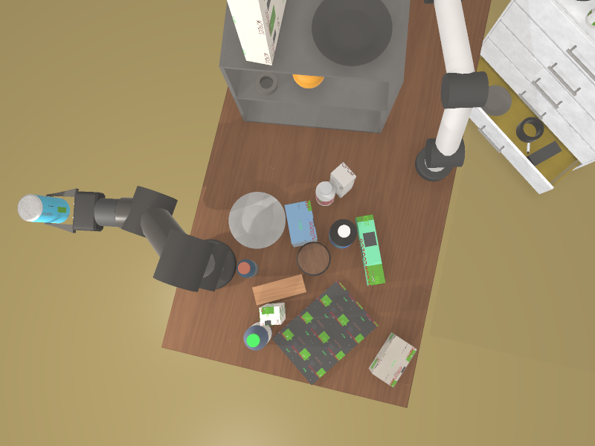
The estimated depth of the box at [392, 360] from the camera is 127 cm.
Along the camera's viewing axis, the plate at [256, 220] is 140 cm out.
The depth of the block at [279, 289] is 135 cm.
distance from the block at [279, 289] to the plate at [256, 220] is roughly 20 cm
